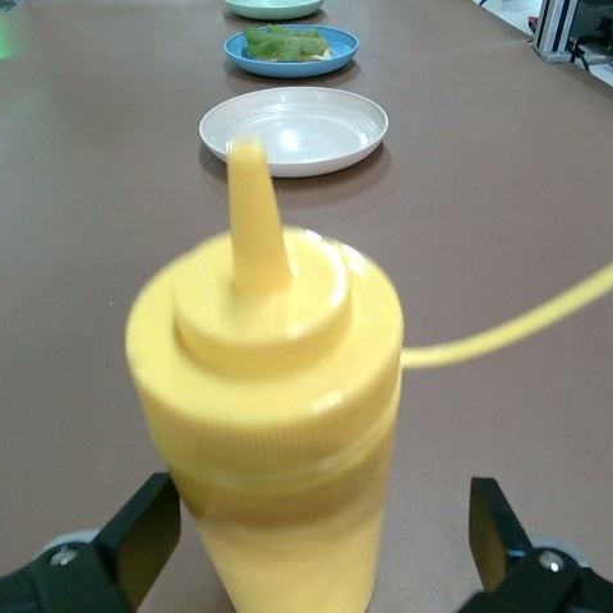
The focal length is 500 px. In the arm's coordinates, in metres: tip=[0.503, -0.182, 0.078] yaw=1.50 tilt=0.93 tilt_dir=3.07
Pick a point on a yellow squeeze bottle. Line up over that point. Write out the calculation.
Yellow squeeze bottle: pixel (270, 383)
Going straight down, the gripper lands at: (329, 488)
Gap right in the picture ~ -0.007 m
Gap up in the picture ~ -0.021 m (measured parallel to the ground, though from here the point appears above the landing spot)
Picture right, in the arm's axes = (cos(yaw), sin(yaw)) = (cos(1.50), sin(1.50)) = (0.071, 0.997)
Picture up, in the arm's axes = (-sin(yaw), cos(yaw)) = (-0.997, 0.071)
Move = gap right * picture right + gap up * picture up = -0.007 * (0.071, 0.997) + (-0.021) * (-0.997, 0.071) = (0.020, -0.008) m
New position = tip + move = (0.503, -0.182) + (0.020, -0.008) = (0.523, -0.190) m
Distance to move = sqrt(0.020**2 + (-0.008)**2) = 0.022 m
Lined up before the move (within 0.02 m)? 0.022 >= 0.02, so no
